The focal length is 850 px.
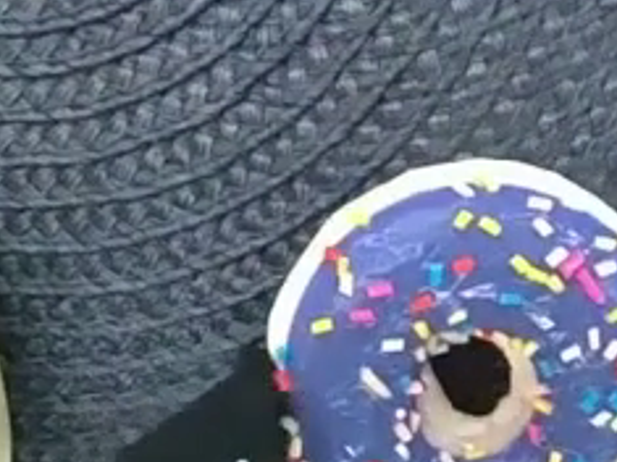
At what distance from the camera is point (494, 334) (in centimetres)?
9.1

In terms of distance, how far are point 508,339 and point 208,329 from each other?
42 mm

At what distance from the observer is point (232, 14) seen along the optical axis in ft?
0.347

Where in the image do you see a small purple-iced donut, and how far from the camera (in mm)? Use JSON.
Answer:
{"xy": [473, 371], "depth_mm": 100}

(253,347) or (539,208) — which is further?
(253,347)

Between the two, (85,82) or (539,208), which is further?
(85,82)

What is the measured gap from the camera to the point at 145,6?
0.350 feet

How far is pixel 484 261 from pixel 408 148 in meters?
0.023

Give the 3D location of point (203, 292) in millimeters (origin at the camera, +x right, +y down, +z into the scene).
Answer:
(-13, 8, 114)

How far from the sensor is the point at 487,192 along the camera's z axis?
3.53 inches

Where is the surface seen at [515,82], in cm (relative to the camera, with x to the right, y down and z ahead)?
(2.6, -1.8, 10.4)

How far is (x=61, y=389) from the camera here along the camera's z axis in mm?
119

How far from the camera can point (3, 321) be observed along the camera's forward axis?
0.117 m

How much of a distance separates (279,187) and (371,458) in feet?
0.117

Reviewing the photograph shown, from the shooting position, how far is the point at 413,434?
9.5cm

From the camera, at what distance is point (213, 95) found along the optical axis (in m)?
0.108

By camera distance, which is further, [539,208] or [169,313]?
[169,313]
